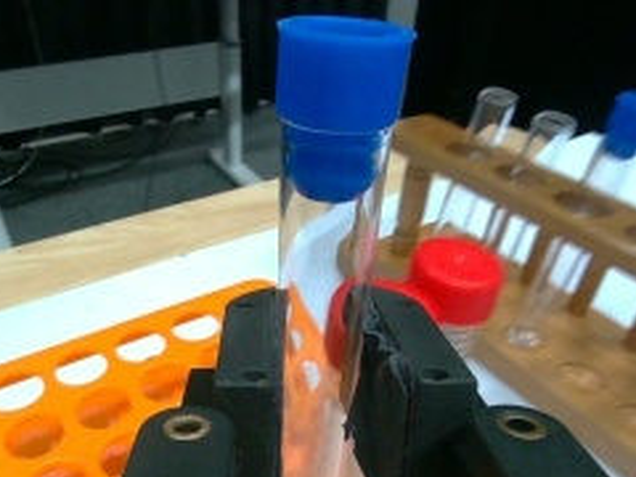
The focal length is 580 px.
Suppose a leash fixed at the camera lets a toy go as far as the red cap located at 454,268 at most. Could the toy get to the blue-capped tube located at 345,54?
yes

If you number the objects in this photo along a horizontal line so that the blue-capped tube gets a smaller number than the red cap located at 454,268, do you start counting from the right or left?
left

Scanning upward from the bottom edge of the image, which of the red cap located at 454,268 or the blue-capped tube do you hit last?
the blue-capped tube

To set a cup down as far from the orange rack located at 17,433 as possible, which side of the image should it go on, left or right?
right

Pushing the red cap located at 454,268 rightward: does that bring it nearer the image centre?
no

